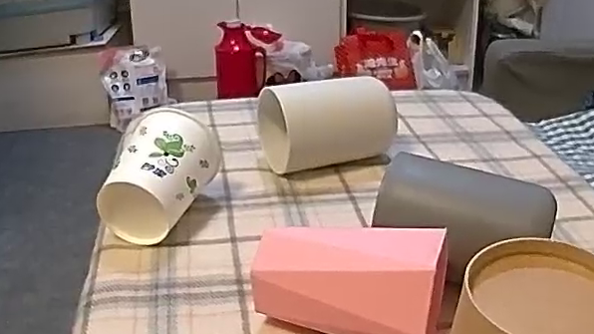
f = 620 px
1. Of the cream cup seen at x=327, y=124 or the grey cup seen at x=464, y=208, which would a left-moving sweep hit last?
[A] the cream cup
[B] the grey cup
[A] the cream cup
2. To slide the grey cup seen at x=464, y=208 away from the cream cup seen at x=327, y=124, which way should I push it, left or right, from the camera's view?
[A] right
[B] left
[A] right
